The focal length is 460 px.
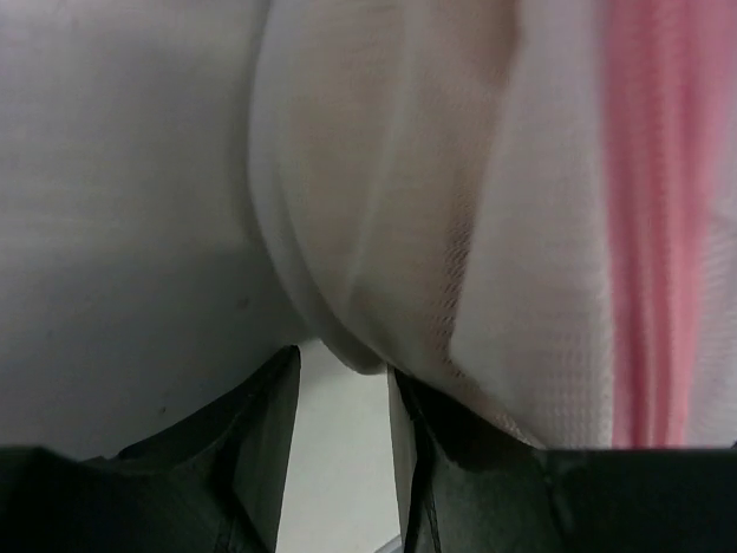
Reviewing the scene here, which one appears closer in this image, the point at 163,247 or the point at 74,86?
the point at 74,86

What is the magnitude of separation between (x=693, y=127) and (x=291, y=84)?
8.9 cm

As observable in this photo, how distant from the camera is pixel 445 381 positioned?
4.36 inches

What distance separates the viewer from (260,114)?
0.115m

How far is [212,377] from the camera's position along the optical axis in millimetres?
131

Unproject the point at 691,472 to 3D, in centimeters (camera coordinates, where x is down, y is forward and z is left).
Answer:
(1.4, 3.3, -2.4)

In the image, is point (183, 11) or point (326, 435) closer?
point (183, 11)

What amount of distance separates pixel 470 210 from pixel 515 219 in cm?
1.2

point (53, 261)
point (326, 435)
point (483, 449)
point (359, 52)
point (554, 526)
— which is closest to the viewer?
point (554, 526)

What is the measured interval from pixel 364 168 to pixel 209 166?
1.47 inches

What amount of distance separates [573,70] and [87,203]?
0.099 m

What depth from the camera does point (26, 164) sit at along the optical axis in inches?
3.33

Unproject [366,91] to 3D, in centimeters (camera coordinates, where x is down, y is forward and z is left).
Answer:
(-4.6, 11.5, 0.0)

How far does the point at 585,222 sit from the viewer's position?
87 mm

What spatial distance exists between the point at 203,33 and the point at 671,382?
122mm

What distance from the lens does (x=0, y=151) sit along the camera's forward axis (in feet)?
0.267

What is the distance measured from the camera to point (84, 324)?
0.102 metres

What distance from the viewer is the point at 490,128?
0.324ft

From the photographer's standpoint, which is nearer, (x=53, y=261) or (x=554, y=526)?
(x=554, y=526)

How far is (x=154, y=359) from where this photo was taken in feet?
0.382

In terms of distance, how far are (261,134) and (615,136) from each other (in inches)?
3.16

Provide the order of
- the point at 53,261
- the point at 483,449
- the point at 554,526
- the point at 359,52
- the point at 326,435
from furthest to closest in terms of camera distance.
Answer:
the point at 326,435 → the point at 359,52 → the point at 53,261 → the point at 483,449 → the point at 554,526

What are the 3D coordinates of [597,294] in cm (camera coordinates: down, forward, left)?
(0.3, 8.7, -4.4)
